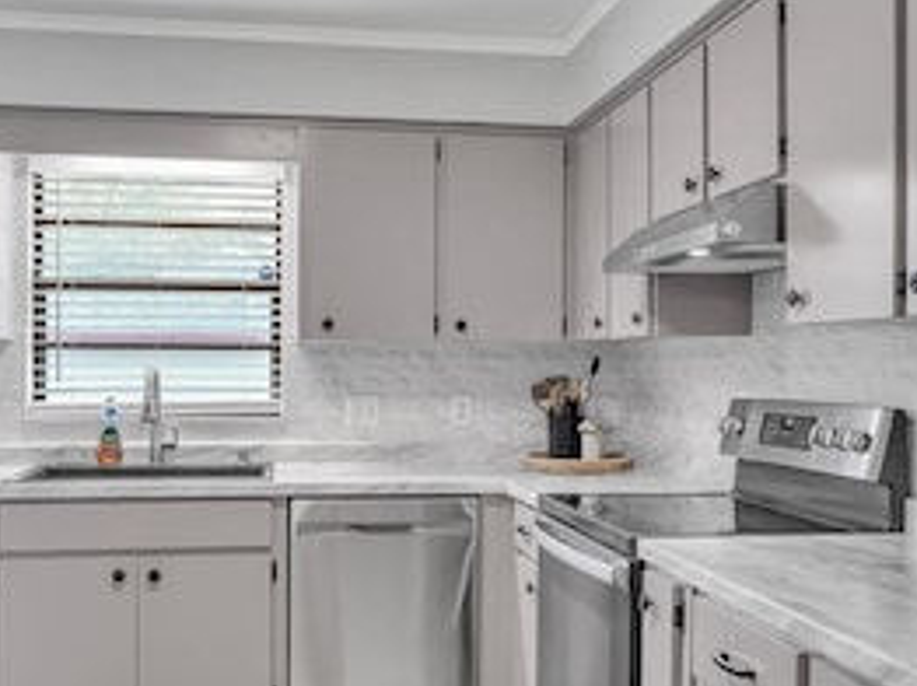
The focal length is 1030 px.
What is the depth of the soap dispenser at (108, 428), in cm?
370.3
